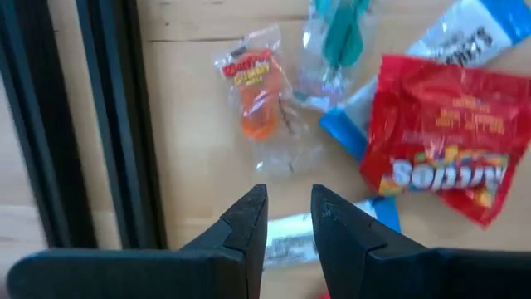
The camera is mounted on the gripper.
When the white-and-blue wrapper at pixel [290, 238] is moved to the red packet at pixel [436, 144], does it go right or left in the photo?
Right
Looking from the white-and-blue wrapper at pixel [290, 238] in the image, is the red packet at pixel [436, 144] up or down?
Up
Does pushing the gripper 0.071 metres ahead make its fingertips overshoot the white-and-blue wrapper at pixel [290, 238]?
Yes
